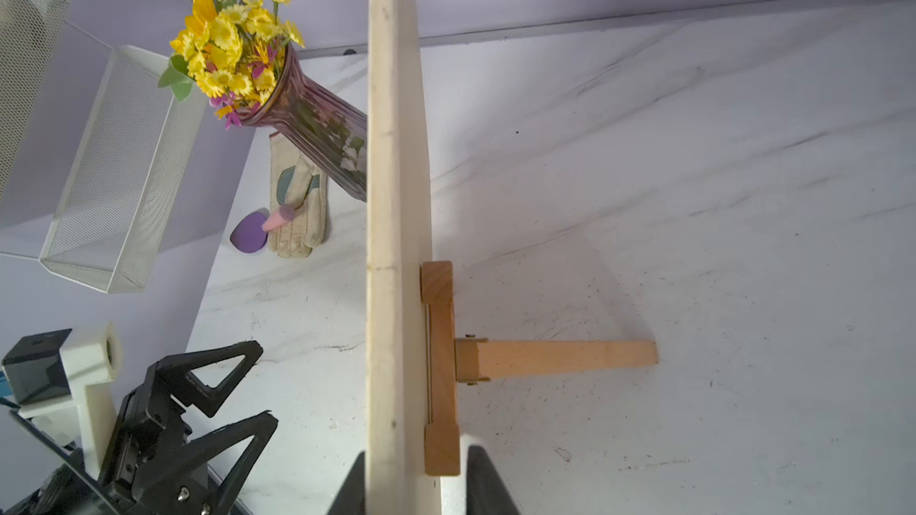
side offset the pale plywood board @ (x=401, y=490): 0.4 centimeters left
